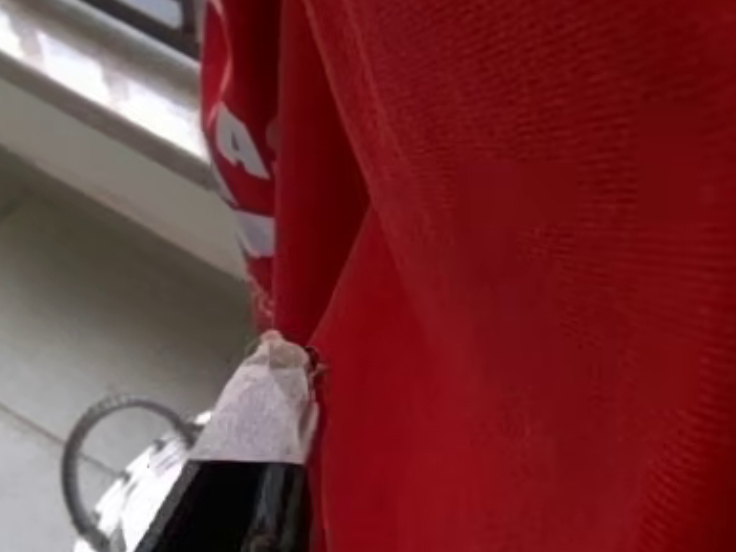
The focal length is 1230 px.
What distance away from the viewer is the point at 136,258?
1490 millimetres

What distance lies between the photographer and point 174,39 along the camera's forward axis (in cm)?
129.3

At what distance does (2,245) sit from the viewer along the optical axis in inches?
59.38

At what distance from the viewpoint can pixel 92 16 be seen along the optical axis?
134.9 cm

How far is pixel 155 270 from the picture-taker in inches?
58.34

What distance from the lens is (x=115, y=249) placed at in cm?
149.9
